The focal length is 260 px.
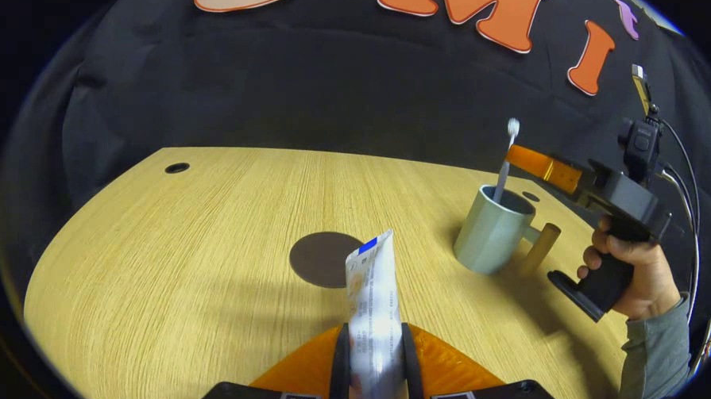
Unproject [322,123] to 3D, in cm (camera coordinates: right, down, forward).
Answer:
(-8.3, -21.5, 60.4)

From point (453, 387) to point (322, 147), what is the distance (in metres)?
0.641

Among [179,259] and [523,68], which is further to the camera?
[523,68]

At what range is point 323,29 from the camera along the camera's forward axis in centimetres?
44.4

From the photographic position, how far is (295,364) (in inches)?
3.44

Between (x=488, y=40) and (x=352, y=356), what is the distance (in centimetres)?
72.6

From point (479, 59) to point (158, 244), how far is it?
30.81 inches

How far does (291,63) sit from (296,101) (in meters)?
0.110

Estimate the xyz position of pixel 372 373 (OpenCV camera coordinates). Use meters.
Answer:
(0.006, 0.090, 0.091)

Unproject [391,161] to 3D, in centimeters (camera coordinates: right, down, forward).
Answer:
(9.2, -11.4, 65.5)

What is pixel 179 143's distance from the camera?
594mm

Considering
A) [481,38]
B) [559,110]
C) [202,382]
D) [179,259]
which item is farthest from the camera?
[559,110]

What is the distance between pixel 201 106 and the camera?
53.5 cm

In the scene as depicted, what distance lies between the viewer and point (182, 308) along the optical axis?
20.8cm

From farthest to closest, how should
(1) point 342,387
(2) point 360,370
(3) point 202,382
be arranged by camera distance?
(3) point 202,382
(2) point 360,370
(1) point 342,387

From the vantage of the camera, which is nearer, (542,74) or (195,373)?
(195,373)

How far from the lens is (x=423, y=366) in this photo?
8.4cm

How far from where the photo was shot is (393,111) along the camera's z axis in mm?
590

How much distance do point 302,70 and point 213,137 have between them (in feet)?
1.017

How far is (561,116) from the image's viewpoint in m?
0.569

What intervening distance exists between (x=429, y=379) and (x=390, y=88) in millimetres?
614

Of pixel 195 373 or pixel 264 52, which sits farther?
pixel 264 52

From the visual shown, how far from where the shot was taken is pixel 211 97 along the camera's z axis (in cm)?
52.3
